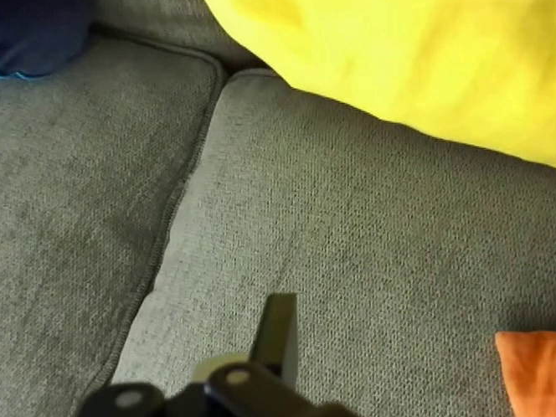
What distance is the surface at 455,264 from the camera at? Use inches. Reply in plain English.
In this image, the depth of the surface at 455,264 is roughly 16.7 in.
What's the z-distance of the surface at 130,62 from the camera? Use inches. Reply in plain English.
The camera sees the surface at 130,62 at a depth of 24.5 in.
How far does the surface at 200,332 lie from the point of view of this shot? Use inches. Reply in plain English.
The depth of the surface at 200,332 is 19.5 in.
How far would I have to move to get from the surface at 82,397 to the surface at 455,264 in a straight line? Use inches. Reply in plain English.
The estimated distance from the surface at 455,264 to the surface at 82,397 is 13.8 in.
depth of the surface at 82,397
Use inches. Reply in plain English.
The camera is separated from the surface at 82,397 by 22.0 in.
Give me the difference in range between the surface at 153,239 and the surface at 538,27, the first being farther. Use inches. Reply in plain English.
The additional distance from the camera to the surface at 153,239, beyond the surface at 538,27, is 11.5 in.
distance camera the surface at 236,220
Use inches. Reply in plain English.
Relative to the camera, the surface at 236,220 sits at a depth of 20.0 in.
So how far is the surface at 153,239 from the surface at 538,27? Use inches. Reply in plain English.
The distance of the surface at 153,239 from the surface at 538,27 is about 15.4 in.
